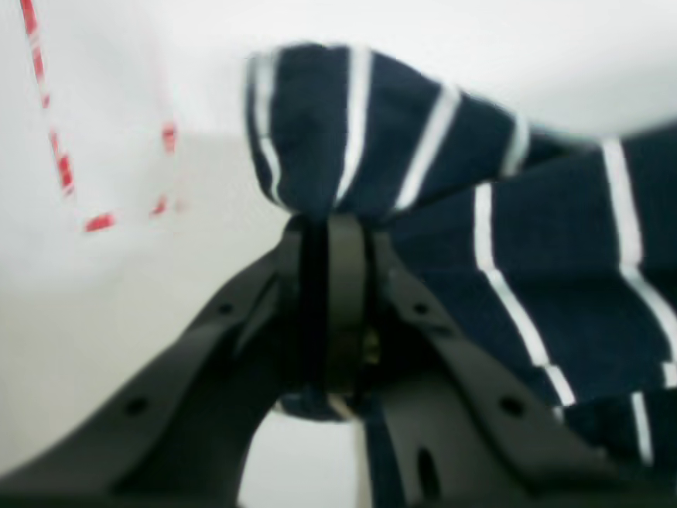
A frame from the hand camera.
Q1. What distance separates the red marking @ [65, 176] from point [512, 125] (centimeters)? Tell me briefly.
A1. Measured point to point, the red marking @ [65, 176] and point [512, 125] are 25.1 cm apart.

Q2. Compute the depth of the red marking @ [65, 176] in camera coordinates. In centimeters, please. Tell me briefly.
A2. The red marking @ [65, 176] sits 25.4 cm from the camera.

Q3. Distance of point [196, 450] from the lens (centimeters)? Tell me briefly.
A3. Seen from the camera, point [196, 450] lies at a depth of 6.5 cm.

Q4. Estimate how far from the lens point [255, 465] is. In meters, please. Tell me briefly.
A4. The depth of point [255, 465] is 0.210 m.

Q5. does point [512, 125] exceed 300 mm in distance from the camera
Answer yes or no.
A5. no

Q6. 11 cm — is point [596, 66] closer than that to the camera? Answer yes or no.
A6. no

